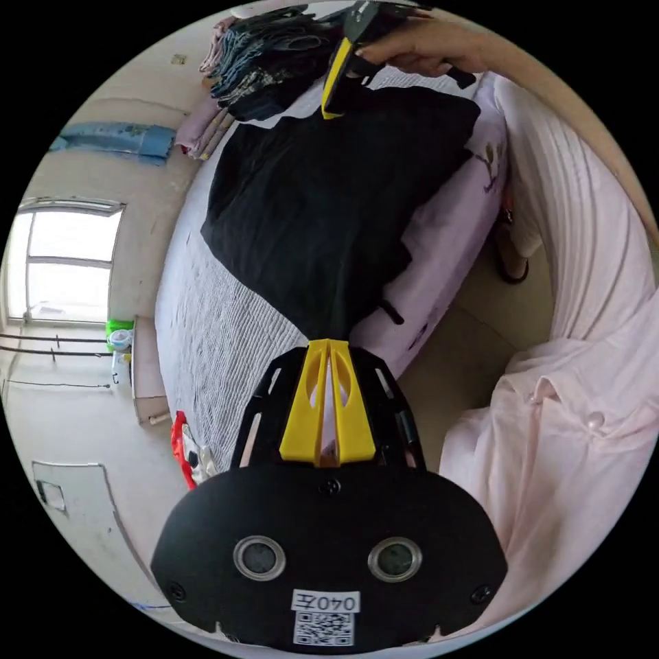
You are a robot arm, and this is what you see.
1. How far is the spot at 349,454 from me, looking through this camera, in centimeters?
Maybe 6.1 cm.
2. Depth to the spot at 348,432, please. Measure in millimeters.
Roughly 68 mm.
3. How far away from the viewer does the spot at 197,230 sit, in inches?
27.4 in.
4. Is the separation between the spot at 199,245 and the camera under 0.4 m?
No
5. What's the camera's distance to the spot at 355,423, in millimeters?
About 72 mm.
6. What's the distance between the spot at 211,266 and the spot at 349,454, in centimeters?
Around 61.7 cm, point to point.
